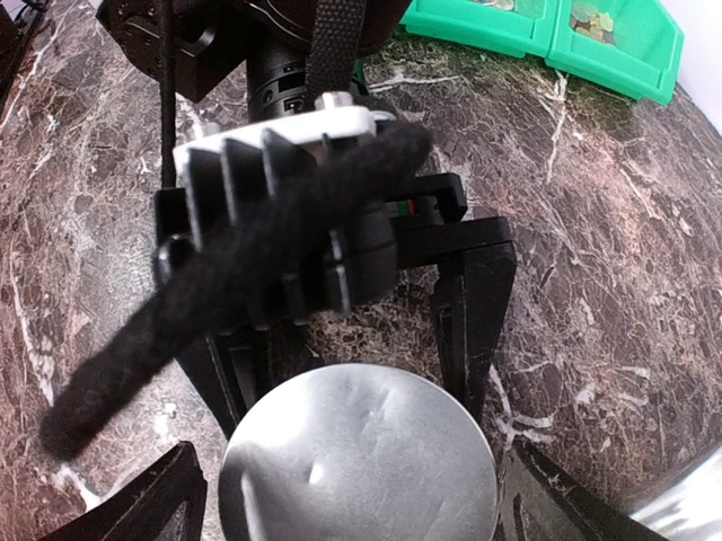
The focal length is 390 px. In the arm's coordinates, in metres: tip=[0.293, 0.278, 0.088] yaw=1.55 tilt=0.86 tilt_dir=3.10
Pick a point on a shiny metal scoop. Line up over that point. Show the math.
Shiny metal scoop: at (354, 451)
Where the gripper would land: (351, 465)
Offset right in the image ~ 0.001 m
Offset up in the image ~ 0.004 m
Image right, in the arm's axes = (cos(yaw), sin(yaw)) = (cos(1.55), sin(1.55)) = (0.021, 1.000)
Image up, in the arm's axes = (-sin(yaw), cos(yaw)) = (-1.000, 0.021)
Move = offset right * image right + offset up * image up = 0.001 * (0.021, 1.000) + 0.004 * (-1.000, 0.021) = (-0.004, 0.001) m
New position = tip + move = (0.293, 0.278) + (-0.004, 0.001) = (0.289, 0.279) m
Distance to move = sqrt((-0.004)**2 + 0.001**2) = 0.004 m
Already lined up (within 0.02 m)? 0.004 < 0.02, so yes
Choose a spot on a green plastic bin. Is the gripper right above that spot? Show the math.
Green plastic bin: at (522, 30)
Where the gripper would land: (351, 465)
Offset right in the image ~ 0.129 m
Offset up in the image ~ 0.267 m
Image right, in the arm's axes = (cos(yaw), sin(yaw)) = (cos(1.55), sin(1.55)) = (0.021, 1.000)
Image up, in the arm's axes = (-sin(yaw), cos(yaw)) = (-1.000, 0.021)
Move = offset right * image right + offset up * image up = 0.129 * (0.021, 1.000) + 0.267 * (-1.000, 0.021) = (-0.264, 0.135) m
New position = tip + move = (0.293, 0.278) + (-0.264, 0.135) = (0.029, 0.413) m
Distance to move = sqrt((-0.264)**2 + 0.135**2) = 0.297 m
Lined up (within 0.02 m)? 0.297 >= 0.02, so no
